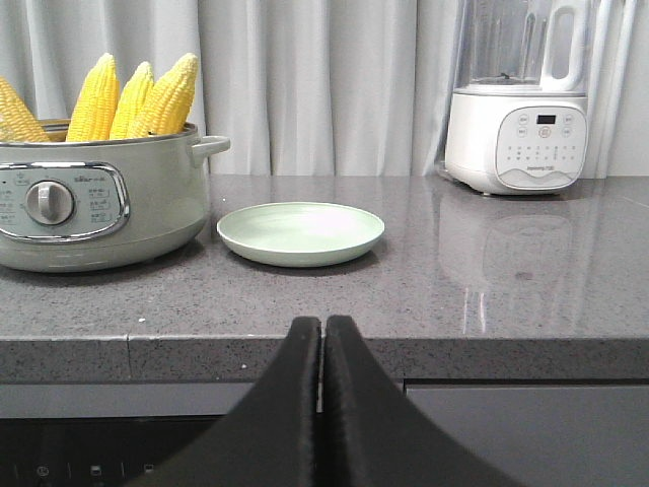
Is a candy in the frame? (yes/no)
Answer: No.
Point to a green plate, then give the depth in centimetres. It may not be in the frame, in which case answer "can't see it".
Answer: (x=301, y=231), 62.4 centimetres
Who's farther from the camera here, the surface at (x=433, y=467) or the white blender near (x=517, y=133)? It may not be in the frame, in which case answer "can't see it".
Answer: white blender near (x=517, y=133)
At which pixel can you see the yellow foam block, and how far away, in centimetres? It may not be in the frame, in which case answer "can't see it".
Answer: can't see it
